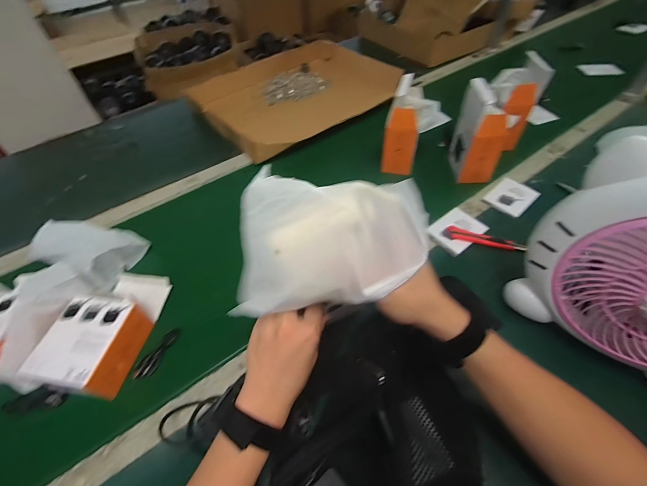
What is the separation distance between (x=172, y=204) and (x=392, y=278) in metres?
0.57

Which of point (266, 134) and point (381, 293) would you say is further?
point (266, 134)

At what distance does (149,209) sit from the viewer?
63.7 centimetres

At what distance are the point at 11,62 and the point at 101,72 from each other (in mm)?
519

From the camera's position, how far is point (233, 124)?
104.6cm

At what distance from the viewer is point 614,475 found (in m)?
0.26

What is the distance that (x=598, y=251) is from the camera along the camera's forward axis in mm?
328

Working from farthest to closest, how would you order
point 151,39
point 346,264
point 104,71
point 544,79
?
point 104,71
point 151,39
point 544,79
point 346,264

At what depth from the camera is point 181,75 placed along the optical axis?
159.8 centimetres

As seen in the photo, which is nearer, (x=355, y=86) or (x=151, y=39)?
(x=355, y=86)

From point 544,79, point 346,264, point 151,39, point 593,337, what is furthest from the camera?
point 151,39

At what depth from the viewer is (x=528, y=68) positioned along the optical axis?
63.9 centimetres

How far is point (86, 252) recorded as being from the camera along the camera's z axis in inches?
19.46

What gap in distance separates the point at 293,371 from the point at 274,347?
3.0cm

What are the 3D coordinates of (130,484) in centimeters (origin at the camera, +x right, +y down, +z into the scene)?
(-21.9, 27.4, 34.3)

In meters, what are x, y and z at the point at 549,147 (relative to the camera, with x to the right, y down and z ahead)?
(0.541, -0.229, 0.723)

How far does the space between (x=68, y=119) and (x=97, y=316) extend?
2.13 m

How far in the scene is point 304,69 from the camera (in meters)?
1.02

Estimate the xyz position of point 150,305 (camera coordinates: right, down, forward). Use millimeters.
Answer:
(-277, 100, 486)

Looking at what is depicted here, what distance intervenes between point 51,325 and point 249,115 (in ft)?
2.77

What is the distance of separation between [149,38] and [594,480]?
240.8cm

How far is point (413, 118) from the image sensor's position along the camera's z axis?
57.9 cm

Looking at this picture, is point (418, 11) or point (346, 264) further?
point (418, 11)
